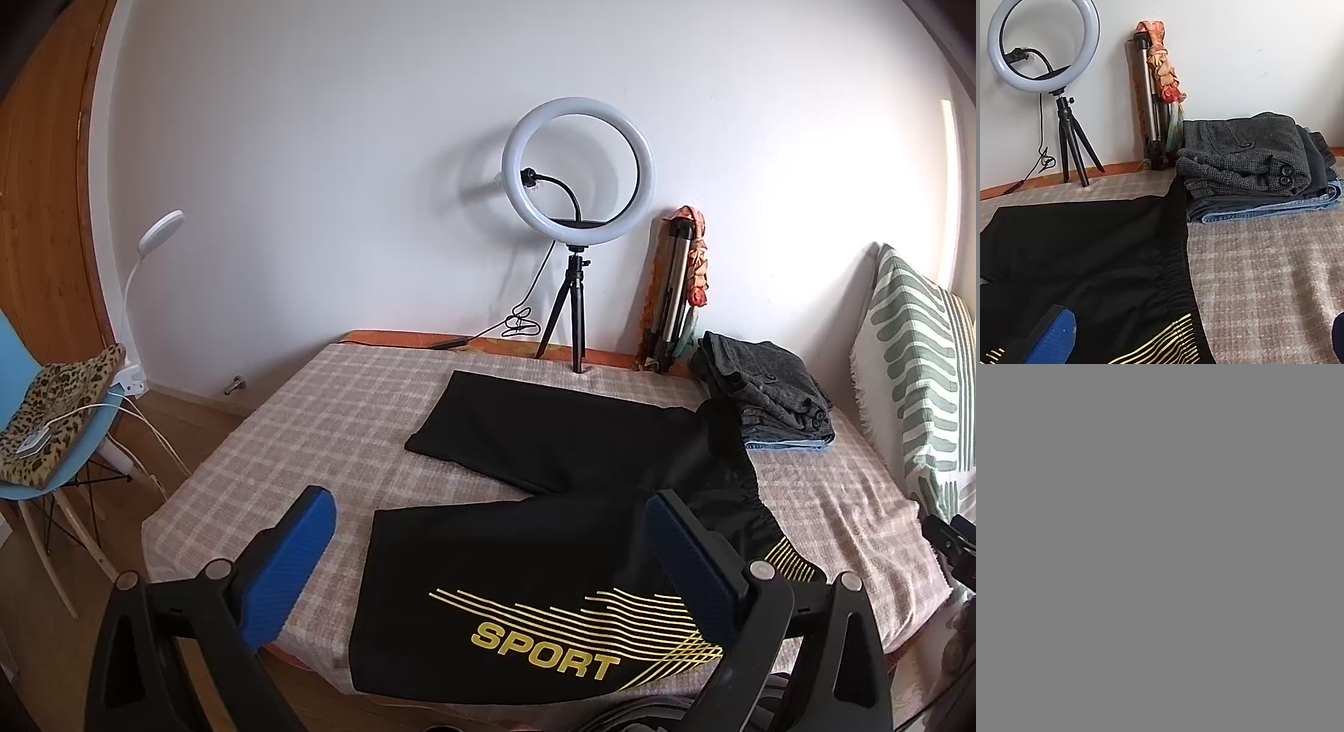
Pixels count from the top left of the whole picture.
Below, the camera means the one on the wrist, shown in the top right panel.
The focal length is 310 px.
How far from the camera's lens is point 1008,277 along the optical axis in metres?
0.445

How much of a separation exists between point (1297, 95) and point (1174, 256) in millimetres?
529

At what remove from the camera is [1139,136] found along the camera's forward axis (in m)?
0.792

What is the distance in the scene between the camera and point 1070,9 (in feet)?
2.097

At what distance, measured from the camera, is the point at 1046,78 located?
656 millimetres

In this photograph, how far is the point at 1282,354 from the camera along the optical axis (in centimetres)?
26.4

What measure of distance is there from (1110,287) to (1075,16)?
60.7cm

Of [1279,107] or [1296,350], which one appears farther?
[1279,107]

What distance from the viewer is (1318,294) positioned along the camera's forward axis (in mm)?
327

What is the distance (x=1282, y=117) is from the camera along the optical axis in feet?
2.072

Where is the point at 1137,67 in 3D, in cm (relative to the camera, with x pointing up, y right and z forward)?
(26.3, -6.1, 67.3)

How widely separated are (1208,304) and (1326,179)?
0.321 meters

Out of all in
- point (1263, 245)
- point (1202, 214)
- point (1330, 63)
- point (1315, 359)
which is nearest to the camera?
point (1315, 359)

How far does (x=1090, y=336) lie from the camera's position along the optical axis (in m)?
0.331

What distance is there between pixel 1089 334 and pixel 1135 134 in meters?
0.546

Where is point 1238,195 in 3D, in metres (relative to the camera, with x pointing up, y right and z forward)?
(-0.021, 0.128, 0.508)

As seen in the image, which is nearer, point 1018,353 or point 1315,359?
point 1018,353

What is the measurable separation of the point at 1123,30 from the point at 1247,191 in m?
0.478

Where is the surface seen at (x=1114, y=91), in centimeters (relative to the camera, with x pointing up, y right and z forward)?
(22.4, -12.0, 74.3)

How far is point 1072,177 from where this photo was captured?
2.648 ft

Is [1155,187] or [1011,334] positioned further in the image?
[1155,187]

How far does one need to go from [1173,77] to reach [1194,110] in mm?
105

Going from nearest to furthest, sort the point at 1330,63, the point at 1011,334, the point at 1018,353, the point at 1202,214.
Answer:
1. the point at 1018,353
2. the point at 1011,334
3. the point at 1202,214
4. the point at 1330,63
